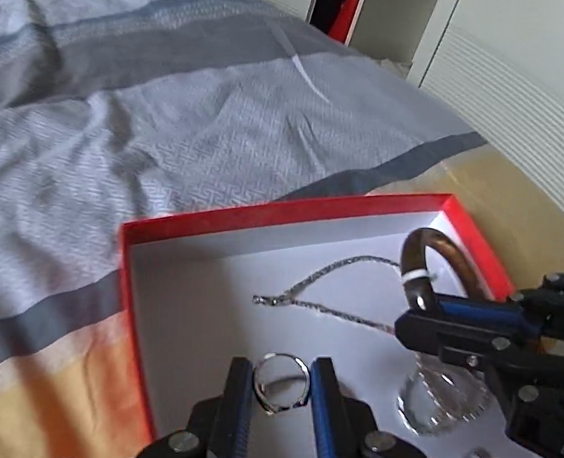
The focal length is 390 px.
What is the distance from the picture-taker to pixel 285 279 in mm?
213

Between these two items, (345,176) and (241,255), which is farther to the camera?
(345,176)

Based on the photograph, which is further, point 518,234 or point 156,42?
point 156,42

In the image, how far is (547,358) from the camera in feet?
0.333

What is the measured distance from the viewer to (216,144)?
0.271 metres

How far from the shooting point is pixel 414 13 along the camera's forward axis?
4.283 ft

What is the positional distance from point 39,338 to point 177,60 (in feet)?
1.004

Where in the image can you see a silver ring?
(279, 381)

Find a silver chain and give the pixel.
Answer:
(351, 260)

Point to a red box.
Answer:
(138, 298)

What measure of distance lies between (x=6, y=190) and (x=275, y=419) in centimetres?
21.5

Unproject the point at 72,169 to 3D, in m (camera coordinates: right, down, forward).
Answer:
(-0.139, -0.043, 0.226)

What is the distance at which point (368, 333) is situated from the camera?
20.3cm

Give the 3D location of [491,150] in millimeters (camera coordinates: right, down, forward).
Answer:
(237, -94, 384)

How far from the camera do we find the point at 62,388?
14.2 centimetres

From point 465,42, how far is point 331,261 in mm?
1011

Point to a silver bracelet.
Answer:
[438, 403]

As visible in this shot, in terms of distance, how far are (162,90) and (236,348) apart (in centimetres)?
23.7

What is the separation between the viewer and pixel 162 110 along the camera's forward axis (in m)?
0.289

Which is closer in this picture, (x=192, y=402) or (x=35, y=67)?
(x=192, y=402)

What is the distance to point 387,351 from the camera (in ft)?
0.649
